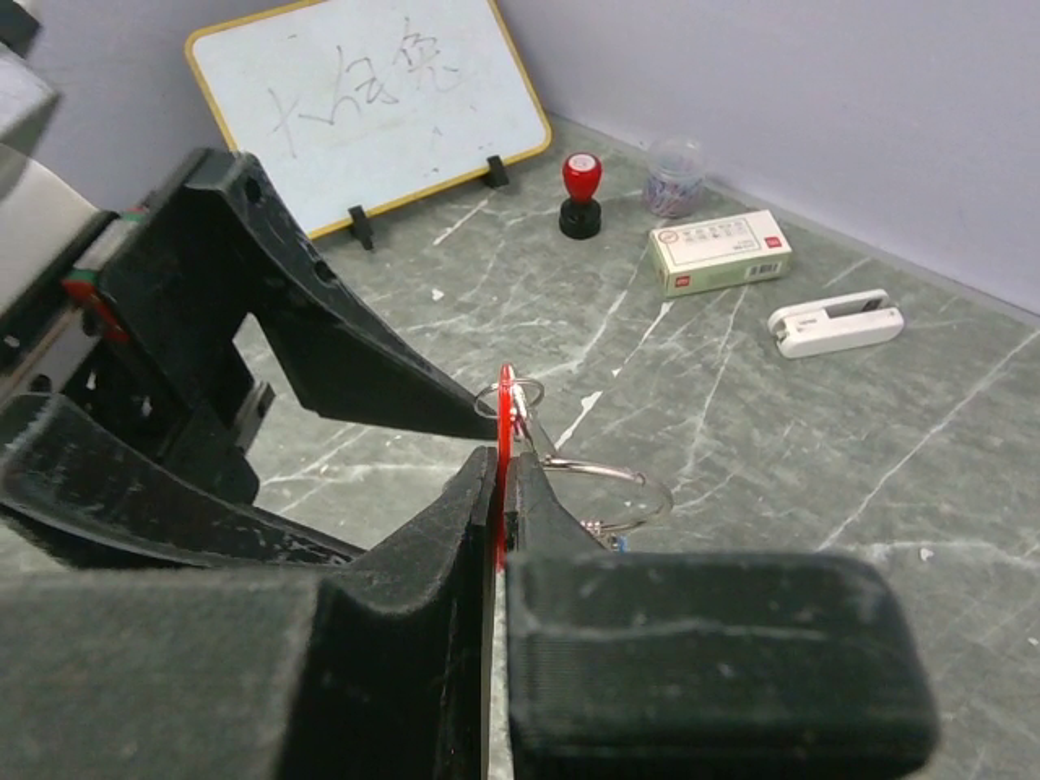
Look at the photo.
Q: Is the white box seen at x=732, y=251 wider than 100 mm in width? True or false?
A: False.
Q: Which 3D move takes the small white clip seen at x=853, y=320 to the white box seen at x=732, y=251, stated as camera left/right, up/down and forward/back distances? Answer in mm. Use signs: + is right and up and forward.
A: -90, +64, +34
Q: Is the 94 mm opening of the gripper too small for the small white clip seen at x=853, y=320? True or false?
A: False.
